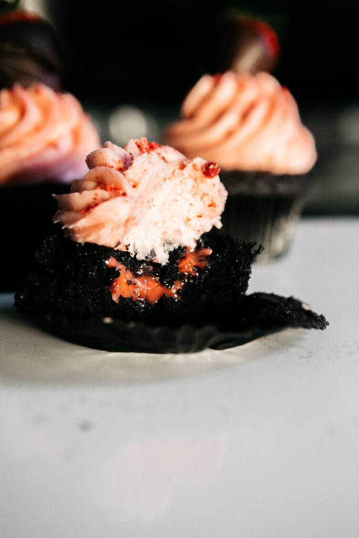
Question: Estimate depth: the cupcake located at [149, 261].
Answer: The depth is 25.7 cm.

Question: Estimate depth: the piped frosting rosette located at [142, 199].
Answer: The depth is 24.9 cm.

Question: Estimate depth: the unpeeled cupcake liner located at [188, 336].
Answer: The depth is 23.1 cm.

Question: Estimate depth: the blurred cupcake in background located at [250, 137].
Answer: The depth is 37.4 cm.

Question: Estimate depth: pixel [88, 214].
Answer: The depth is 24.3 cm.

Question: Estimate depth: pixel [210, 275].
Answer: The depth is 25.7 cm.

